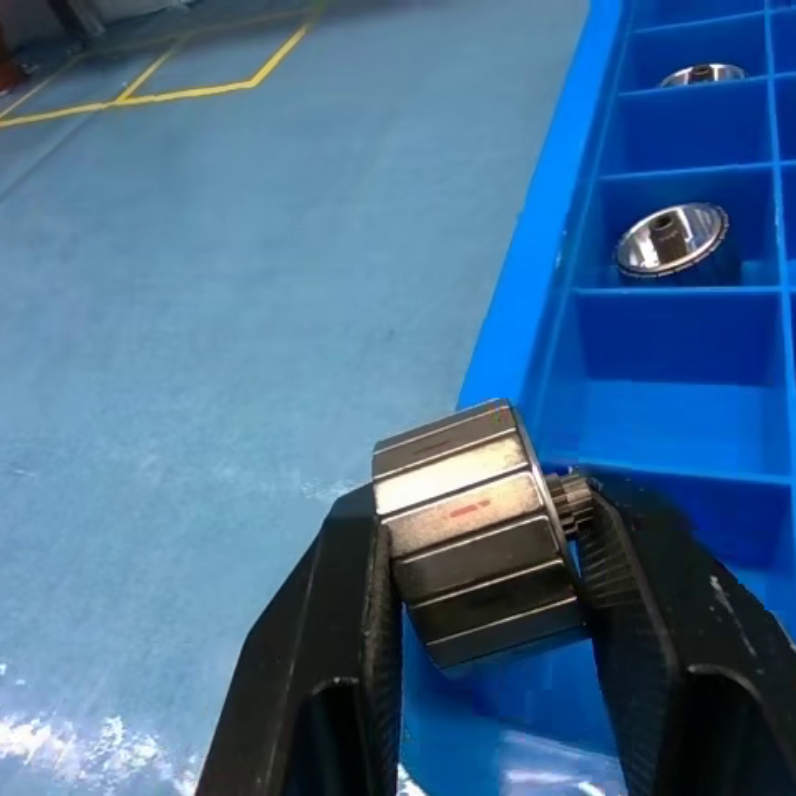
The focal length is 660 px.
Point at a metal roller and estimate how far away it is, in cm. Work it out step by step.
Position in the image: (679, 244)
Opposite edges: (619, 243), (732, 243)
Size in pixels = 732 − 619 = 113 px
Physical size ≈ 3.2 cm
Distance from the camera = focal length × physical size ÷ size in pixels = 660 × 3.2 ÷ 113 = 18.7 cm
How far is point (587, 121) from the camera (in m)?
0.200
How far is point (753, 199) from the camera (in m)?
0.198
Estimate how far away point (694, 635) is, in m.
0.063
